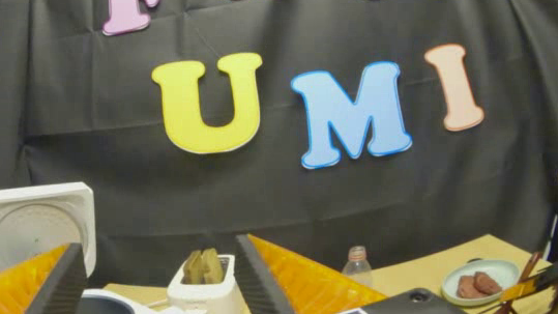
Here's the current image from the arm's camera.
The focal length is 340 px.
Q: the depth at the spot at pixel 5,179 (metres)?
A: 0.852
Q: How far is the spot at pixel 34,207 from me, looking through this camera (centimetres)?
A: 45.9
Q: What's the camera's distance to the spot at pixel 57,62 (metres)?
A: 0.948
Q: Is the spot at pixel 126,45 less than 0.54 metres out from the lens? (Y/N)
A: N
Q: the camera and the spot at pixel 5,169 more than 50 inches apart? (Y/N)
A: N
